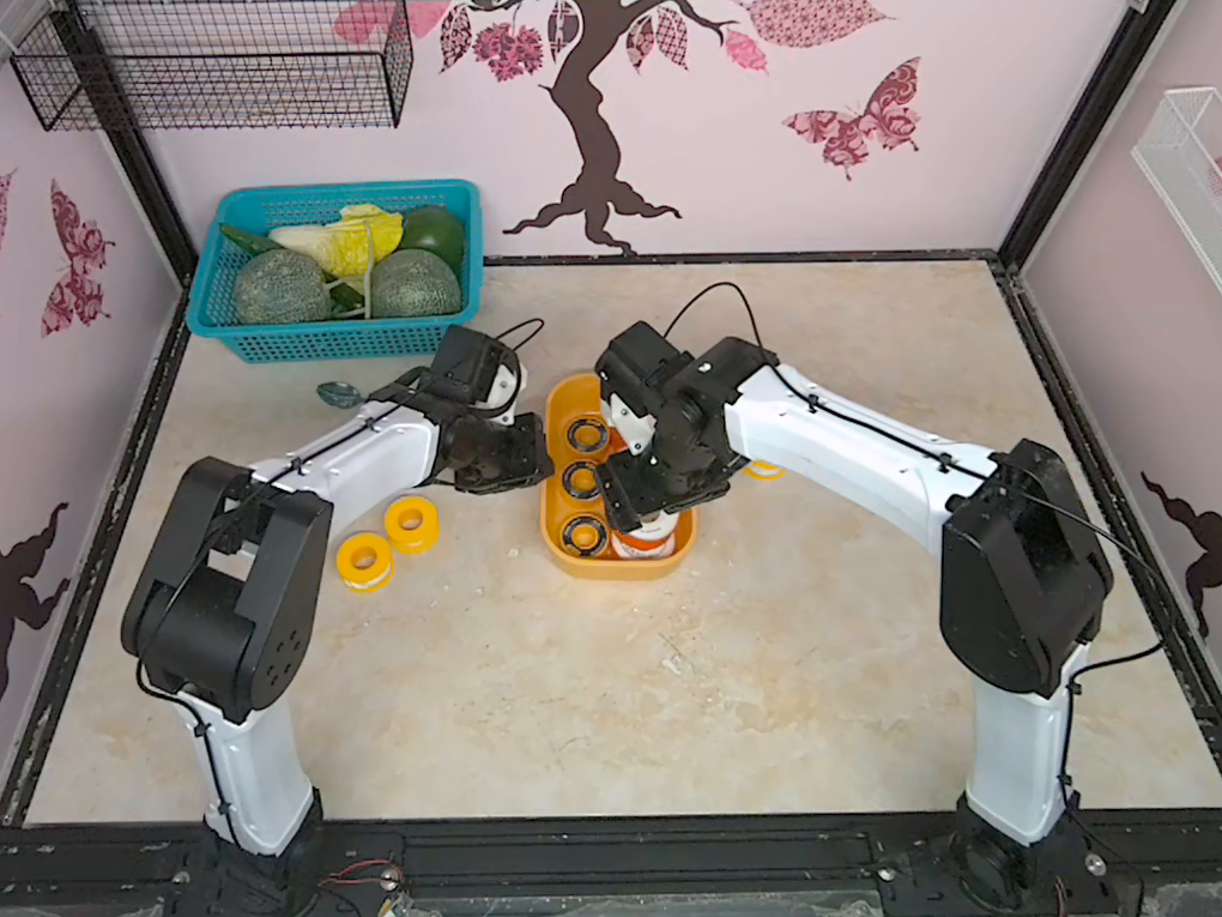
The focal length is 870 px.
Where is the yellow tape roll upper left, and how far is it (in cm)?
(413, 525), 95.9 cm
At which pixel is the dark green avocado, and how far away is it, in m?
(436, 228), 1.158 m
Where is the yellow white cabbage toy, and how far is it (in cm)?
(346, 248), 113.1 cm
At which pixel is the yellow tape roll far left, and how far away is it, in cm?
(364, 563), 93.3 cm
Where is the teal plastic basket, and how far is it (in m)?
(219, 325), 1.087 m
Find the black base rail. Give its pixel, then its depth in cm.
(144, 912), 73.4 cm
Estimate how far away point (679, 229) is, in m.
1.243
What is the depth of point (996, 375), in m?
1.114
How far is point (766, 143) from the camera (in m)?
1.150
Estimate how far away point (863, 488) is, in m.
0.566
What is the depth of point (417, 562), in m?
0.954
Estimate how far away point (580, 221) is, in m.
1.244
